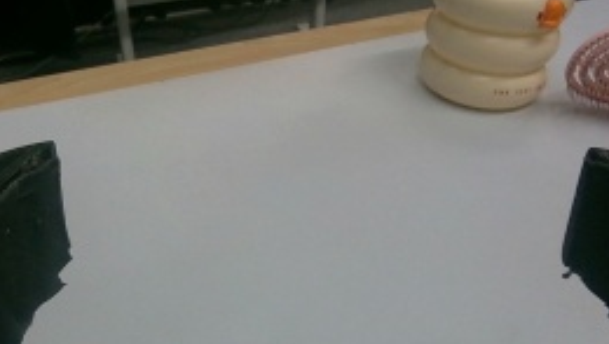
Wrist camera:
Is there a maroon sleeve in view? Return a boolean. False
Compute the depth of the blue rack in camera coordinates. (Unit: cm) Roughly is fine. Not in frame.
Give the pixel coordinates of a cream ribbed cup. (495, 33)
Guess how far the spot at pixel (52, 272) is from the lens. (Unit: cm) Roughly is fine. 8
